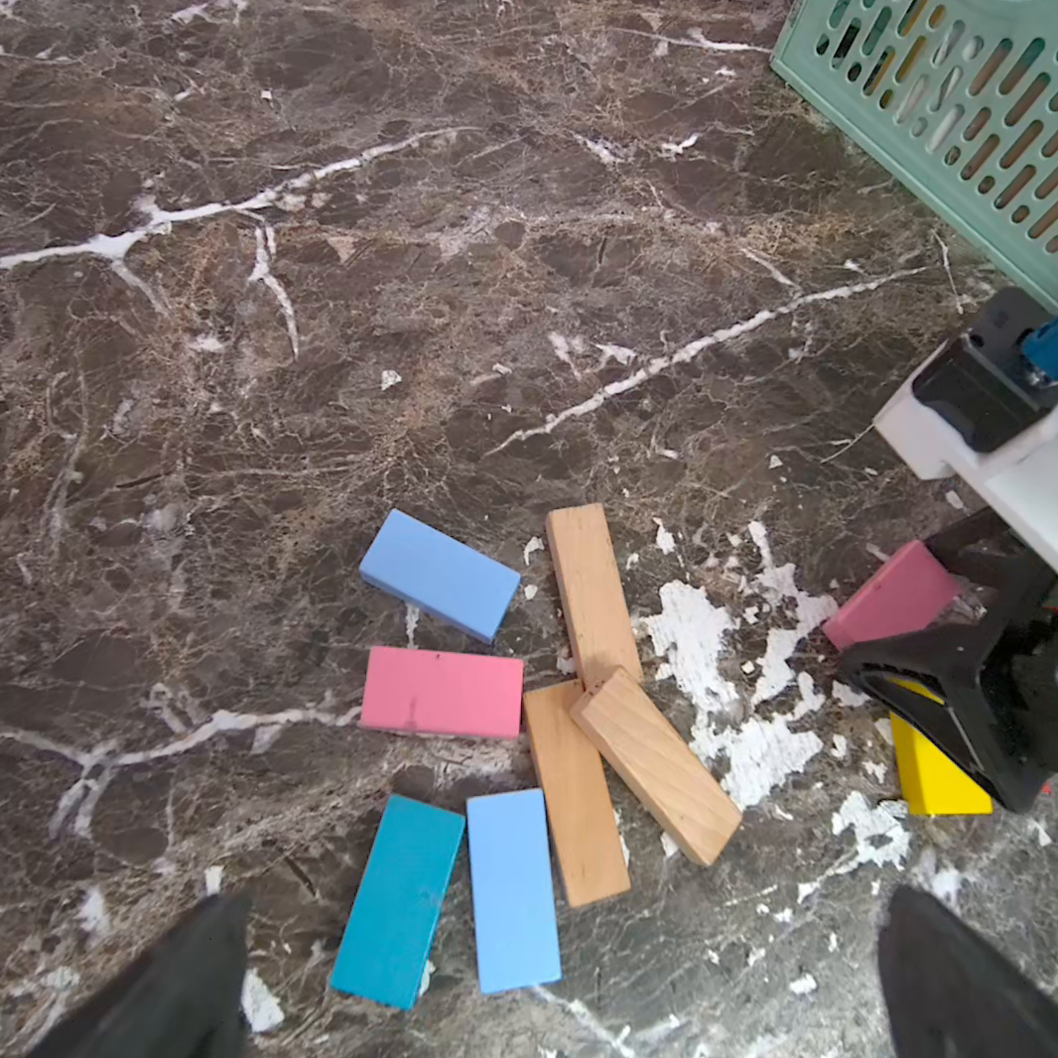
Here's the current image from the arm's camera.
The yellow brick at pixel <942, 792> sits 10.8 inches from the camera.
